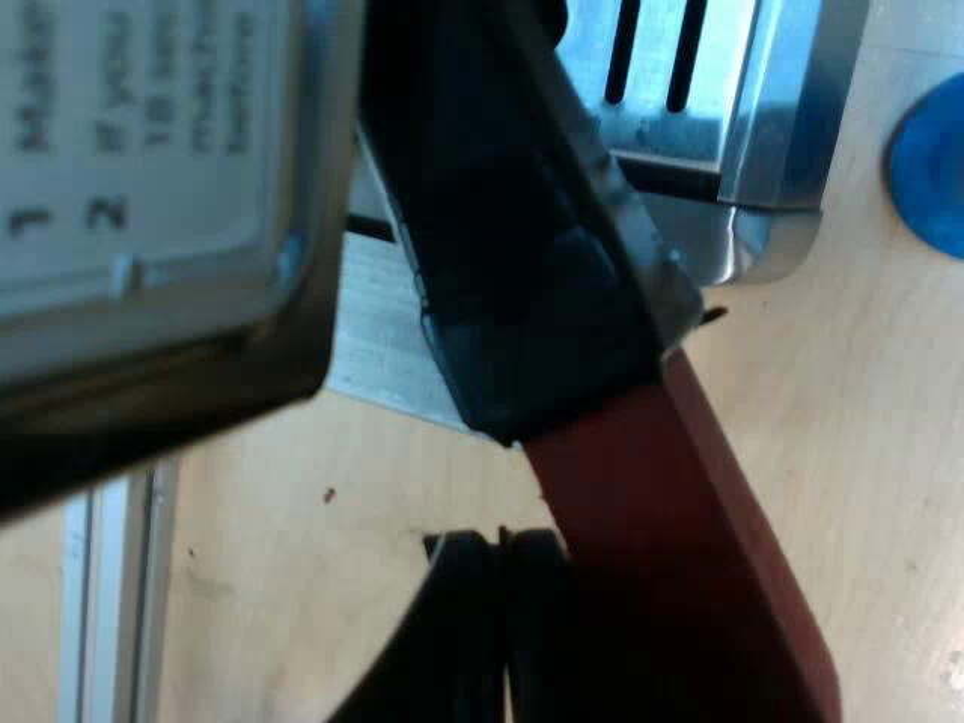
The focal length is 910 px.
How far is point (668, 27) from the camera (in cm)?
20.9
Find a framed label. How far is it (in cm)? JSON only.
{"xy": [136, 151], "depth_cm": 5.7}
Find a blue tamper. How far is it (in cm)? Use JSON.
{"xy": [931, 166], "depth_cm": 24.2}
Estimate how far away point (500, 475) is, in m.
0.31
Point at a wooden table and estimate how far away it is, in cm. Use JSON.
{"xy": [844, 392], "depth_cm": 26.8}
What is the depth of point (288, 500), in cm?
33.8
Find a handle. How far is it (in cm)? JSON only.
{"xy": [520, 256], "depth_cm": 9.0}
